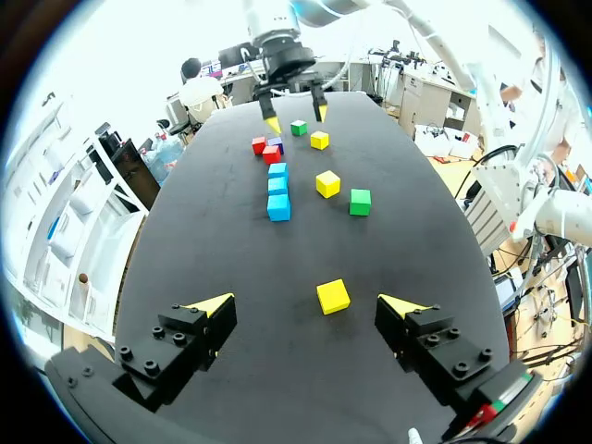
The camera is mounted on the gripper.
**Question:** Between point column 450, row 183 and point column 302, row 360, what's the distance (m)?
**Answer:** 1.857 meters

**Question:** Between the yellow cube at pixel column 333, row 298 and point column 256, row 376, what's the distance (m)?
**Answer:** 0.135 meters

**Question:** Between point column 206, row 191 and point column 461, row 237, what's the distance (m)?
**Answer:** 0.502 meters

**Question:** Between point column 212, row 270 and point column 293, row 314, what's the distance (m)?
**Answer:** 0.139 meters

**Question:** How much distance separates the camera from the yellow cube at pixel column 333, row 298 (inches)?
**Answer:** 8.0 inches

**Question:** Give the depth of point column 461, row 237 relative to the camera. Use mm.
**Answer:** 259 millimeters

